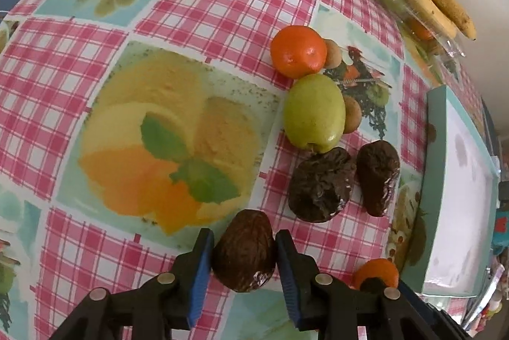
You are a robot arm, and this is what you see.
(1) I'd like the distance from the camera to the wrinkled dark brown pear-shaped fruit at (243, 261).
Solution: 10.5 centimeters.
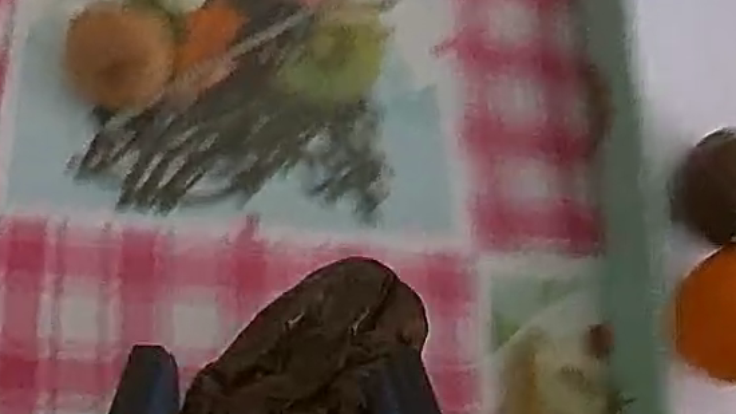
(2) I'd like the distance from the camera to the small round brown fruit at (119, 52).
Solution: 18.3 centimeters.
